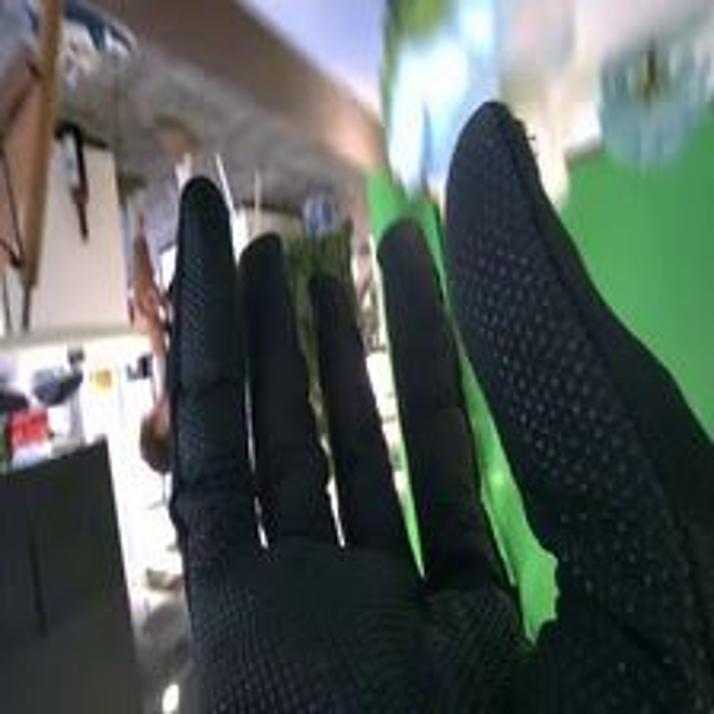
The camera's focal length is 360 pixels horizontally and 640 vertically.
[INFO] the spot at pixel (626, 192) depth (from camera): 39.0 in
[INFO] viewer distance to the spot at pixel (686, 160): 36.2 in
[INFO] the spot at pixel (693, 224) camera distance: 36.3 in
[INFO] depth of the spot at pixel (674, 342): 37.9 in
